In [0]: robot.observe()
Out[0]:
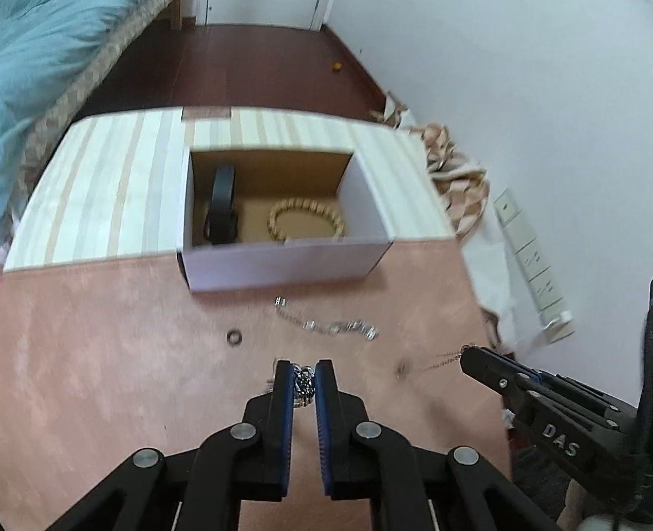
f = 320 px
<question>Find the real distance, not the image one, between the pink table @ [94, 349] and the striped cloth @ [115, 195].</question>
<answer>7.1 inches.</answer>
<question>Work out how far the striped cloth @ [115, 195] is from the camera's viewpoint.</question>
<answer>11.7 inches.</answer>
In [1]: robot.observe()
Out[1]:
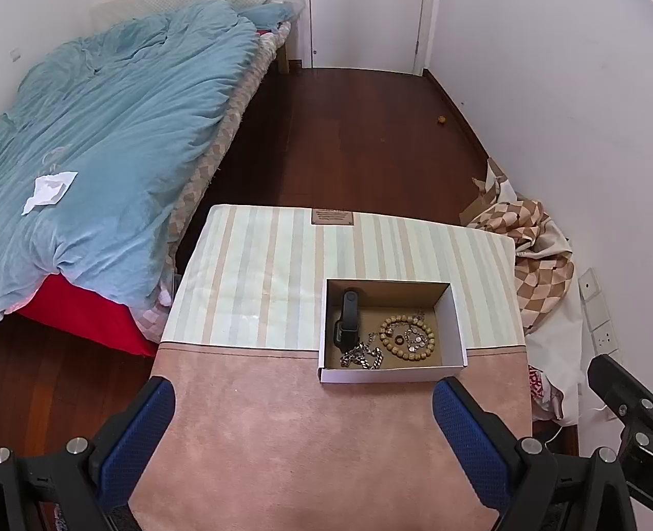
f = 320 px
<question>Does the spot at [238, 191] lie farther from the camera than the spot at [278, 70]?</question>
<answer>No.</answer>
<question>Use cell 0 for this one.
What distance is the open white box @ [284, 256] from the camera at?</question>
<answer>10.0 inches.</answer>
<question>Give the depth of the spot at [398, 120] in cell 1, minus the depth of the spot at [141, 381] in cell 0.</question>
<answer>55.5 inches.</answer>
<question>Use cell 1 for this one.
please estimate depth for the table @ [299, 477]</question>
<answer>12.6 inches.</answer>
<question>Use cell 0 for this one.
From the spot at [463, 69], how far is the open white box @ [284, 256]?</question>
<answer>41.3 inches.</answer>
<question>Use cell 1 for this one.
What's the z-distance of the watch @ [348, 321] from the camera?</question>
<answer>15.5 inches.</answer>
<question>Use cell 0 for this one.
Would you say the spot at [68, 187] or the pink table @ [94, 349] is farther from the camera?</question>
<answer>The spot at [68, 187].</answer>
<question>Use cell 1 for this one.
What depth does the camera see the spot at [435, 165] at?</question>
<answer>55.0 inches.</answer>
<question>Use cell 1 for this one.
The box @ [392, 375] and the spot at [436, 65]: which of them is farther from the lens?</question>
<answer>The spot at [436, 65].</answer>
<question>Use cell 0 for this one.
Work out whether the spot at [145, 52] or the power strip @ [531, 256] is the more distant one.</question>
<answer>The spot at [145, 52].</answer>
